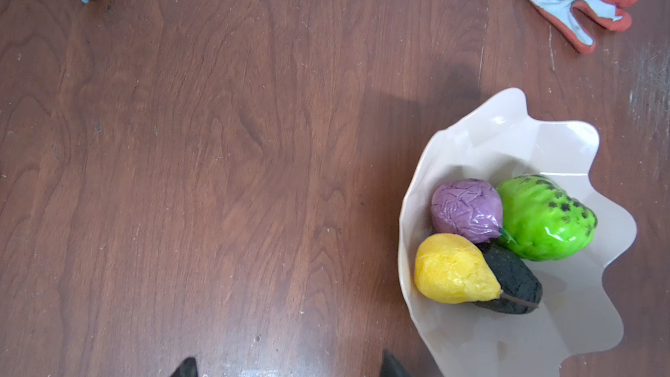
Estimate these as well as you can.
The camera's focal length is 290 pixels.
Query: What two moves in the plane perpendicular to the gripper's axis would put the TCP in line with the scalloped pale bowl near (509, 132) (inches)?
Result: right 8.5 inches, up 0.6 inches
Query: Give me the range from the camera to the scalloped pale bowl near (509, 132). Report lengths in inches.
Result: approximately 11.3 inches
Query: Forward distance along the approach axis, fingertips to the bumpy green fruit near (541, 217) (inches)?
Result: approximately 5.9 inches
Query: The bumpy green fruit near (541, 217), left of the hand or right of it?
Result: right
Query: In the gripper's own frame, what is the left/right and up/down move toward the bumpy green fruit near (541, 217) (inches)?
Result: right 8.3 inches, down 1.3 inches
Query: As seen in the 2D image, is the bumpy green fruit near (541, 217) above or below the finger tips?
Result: above
